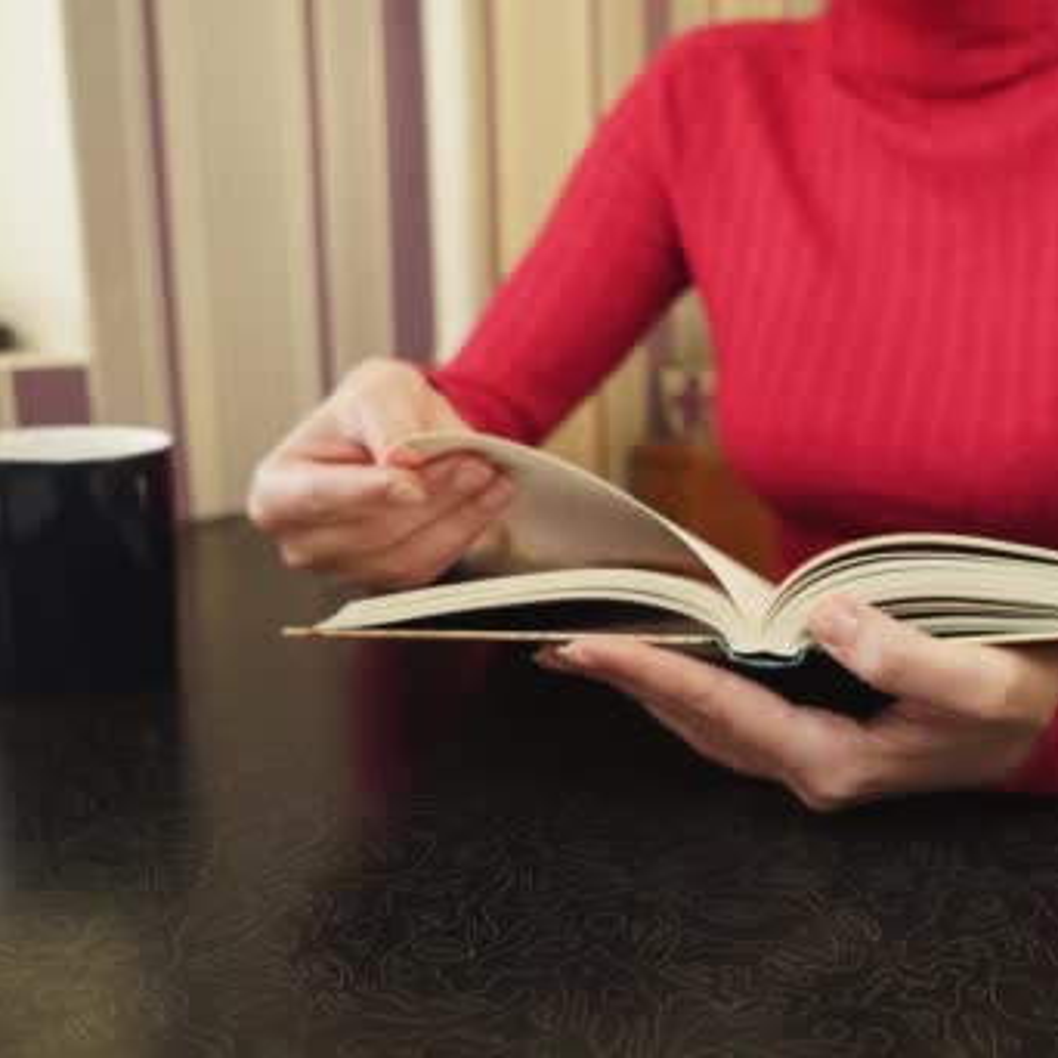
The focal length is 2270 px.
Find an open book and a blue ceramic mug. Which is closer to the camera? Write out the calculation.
Open book: at (744, 610), depth: about 69.0 cm
Blue ceramic mug: at (66, 558), depth: about 77.0 cm
Comparison: 69.0 < 77.0
Closer to the camera: open book
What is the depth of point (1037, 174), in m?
1.00
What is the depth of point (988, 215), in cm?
100.4
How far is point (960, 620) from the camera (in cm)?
67.0
